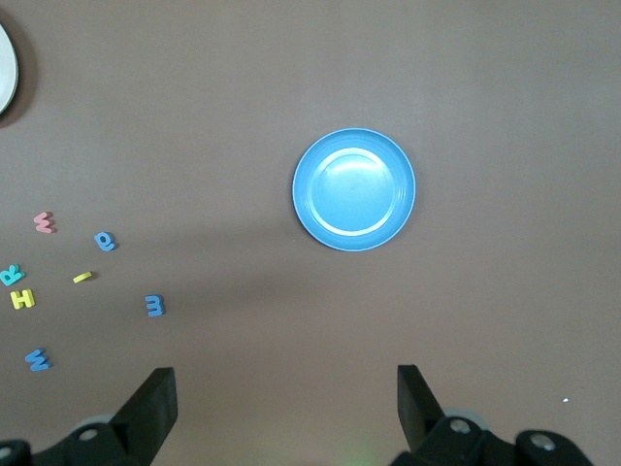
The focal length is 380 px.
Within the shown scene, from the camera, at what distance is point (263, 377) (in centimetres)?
67.8

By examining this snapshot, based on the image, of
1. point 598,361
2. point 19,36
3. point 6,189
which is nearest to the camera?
point 19,36

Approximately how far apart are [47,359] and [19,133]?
1.302 feet

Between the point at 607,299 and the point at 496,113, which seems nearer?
the point at 496,113

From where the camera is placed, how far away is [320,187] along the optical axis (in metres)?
0.62

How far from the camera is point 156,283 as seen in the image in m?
0.65

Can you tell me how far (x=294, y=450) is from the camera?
70.3 centimetres

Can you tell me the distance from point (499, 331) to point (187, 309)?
21.79 inches

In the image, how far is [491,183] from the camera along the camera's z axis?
2.039 feet

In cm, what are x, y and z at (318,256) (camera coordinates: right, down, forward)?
(1.0, 3.8, 64.2)

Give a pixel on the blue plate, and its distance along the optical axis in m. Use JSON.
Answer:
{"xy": [354, 188], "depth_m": 0.620}

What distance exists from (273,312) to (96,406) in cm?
37.8

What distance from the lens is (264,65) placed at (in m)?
0.59

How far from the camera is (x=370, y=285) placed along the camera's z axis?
651 mm

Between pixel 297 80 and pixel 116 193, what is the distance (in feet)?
1.16

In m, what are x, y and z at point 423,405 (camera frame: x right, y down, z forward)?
(0.035, 0.053, 0.117)

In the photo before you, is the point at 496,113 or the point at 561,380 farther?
the point at 561,380

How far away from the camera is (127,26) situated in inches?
22.88
